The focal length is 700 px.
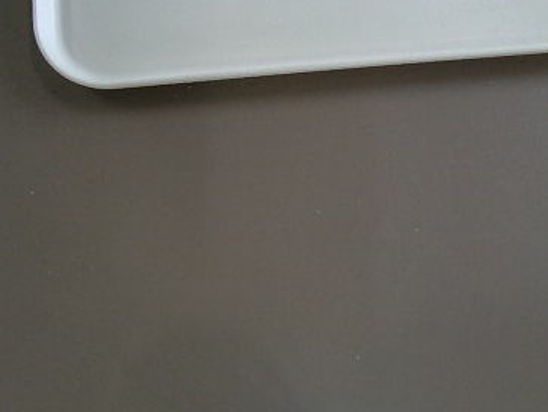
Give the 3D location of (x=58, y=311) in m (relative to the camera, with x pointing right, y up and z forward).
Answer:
(-0.101, -0.049, 0.324)

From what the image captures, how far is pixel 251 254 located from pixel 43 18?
5.90 inches

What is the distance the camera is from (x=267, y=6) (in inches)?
13.29

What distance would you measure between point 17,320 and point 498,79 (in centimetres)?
25.4

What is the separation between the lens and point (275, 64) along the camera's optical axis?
1.080 feet

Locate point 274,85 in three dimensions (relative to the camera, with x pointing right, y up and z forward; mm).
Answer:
(0, 58, 335)

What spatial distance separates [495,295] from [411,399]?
0.201 feet

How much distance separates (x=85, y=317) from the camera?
32.4 centimetres

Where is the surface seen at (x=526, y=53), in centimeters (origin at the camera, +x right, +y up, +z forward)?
(12.1, 7.3, 33.6)

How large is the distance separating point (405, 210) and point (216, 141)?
0.10 meters

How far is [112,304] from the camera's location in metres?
0.33

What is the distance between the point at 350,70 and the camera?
0.34m

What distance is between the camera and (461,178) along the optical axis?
1.082 feet

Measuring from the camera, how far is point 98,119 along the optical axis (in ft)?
1.10

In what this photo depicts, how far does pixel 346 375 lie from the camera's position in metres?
0.32

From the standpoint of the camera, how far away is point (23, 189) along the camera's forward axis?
331 millimetres

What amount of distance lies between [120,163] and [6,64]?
7.6cm

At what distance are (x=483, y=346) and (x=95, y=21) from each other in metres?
0.24
